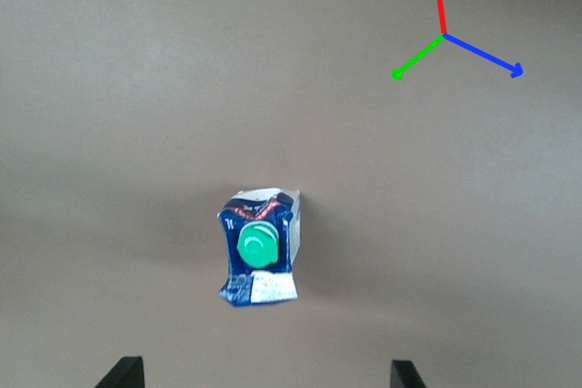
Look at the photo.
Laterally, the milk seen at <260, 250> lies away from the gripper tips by 1.7 cm to the left.
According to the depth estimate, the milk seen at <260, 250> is 31.7 cm from the camera.
